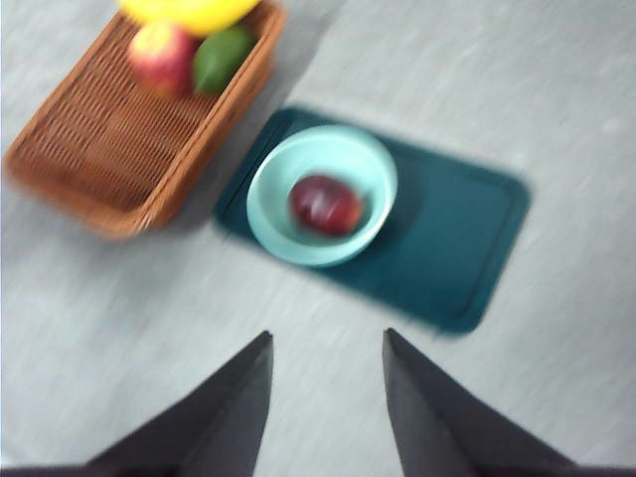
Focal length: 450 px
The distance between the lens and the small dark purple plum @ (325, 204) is 36.9cm.
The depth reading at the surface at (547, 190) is 39.6cm.
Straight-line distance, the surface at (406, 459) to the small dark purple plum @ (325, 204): 28.1cm.
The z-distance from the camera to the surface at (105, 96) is 49.3cm.
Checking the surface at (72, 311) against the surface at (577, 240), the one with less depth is the surface at (577, 240).
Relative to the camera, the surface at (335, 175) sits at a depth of 41.4cm.
